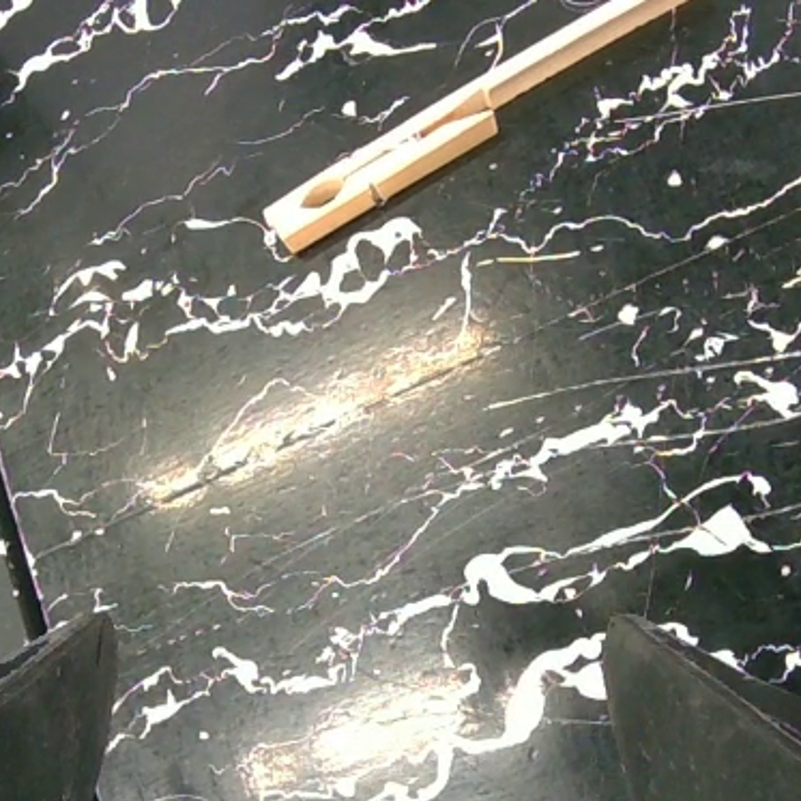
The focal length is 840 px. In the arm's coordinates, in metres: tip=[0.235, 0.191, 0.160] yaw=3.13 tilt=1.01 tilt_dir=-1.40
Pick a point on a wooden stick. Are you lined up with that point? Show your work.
Wooden stick: at (456, 123)
Going straight down, the gripper lands at: (484, 626)
Offset right in the image ~ -0.002 m
Offset up in the image ~ 0.177 m
Image right, in the arm's axes = (cos(yaw), sin(yaw)) = (cos(3.13), sin(3.13)) = (-1.000, 0.012)
Image up, in the arm's axes = (-sin(yaw), cos(yaw)) = (-0.012, -1.000)
Move = offset right * image right + offset up * image up = -0.002 * (-1.000, 0.012) + 0.177 * (-0.012, -1.000) = (0.000, -0.177) m
Target = tip + move = (0.235, 0.191) + (0.000, -0.177) = (0.235, 0.014) m
Length of the move = sqrt(0.000**2 + (-0.177)**2) = 0.177 m
Lined up (within 0.02 m)? 0.177 >= 0.02, so no
